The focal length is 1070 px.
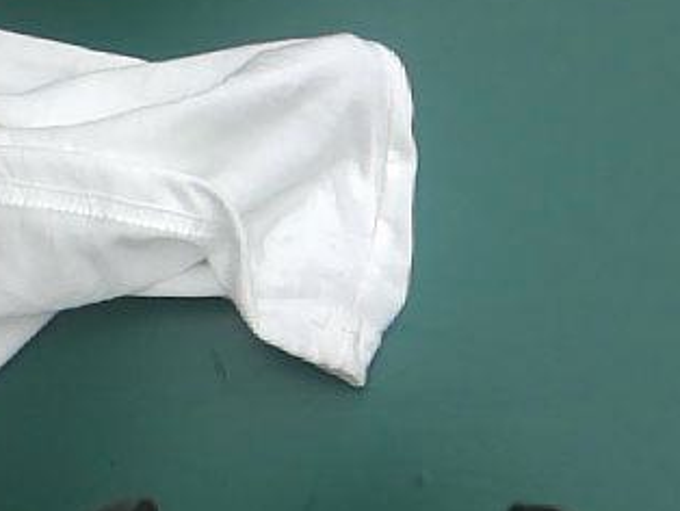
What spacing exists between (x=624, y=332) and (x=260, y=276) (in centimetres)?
12.0

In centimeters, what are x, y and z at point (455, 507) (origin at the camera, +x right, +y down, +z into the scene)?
(3.7, 8.0, 33.9)

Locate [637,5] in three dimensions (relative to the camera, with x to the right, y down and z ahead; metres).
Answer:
(0.103, -0.086, 0.378)

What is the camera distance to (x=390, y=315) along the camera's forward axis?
0.35m

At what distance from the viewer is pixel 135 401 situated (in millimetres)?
349

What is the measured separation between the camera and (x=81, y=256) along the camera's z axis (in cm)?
31.9

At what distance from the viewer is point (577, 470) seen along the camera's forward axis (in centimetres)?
34.1

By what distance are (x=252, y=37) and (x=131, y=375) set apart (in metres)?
0.12

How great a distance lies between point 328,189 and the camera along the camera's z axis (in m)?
0.36

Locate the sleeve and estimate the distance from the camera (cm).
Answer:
[319,198], 35.9 cm

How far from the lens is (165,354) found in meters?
0.35

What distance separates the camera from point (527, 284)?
356mm

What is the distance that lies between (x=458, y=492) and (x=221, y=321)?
9.5cm

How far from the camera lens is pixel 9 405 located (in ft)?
1.15

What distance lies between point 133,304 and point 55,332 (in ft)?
0.09
